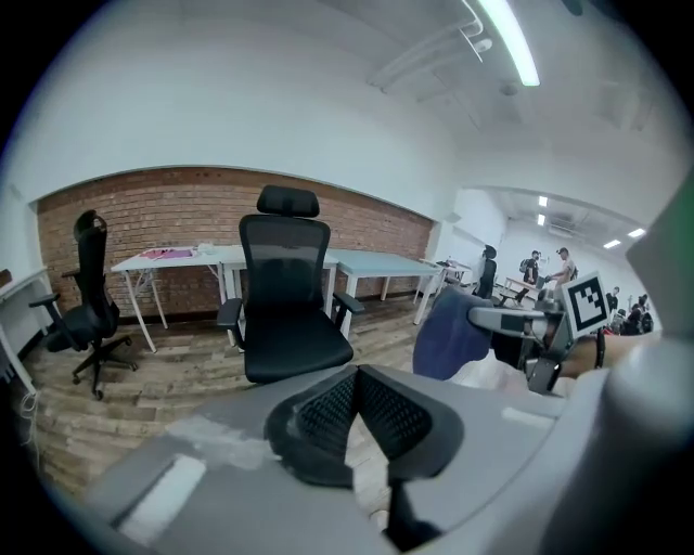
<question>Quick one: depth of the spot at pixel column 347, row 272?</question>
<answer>Somewhere near 3.8 ft.</answer>
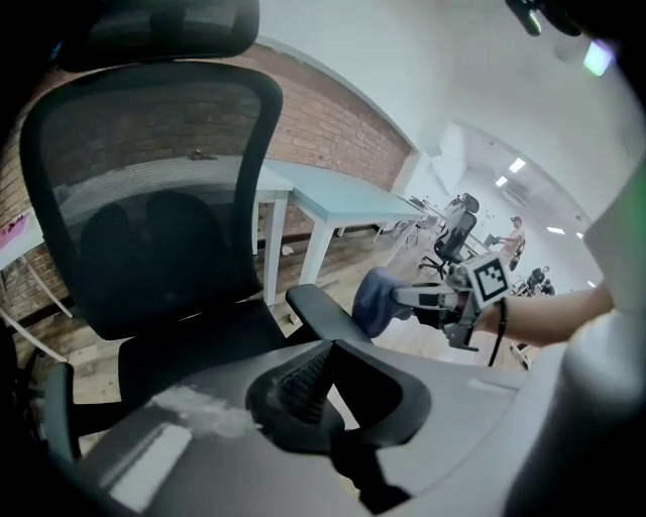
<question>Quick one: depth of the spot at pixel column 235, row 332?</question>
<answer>Somewhere near 1.1 ft.</answer>
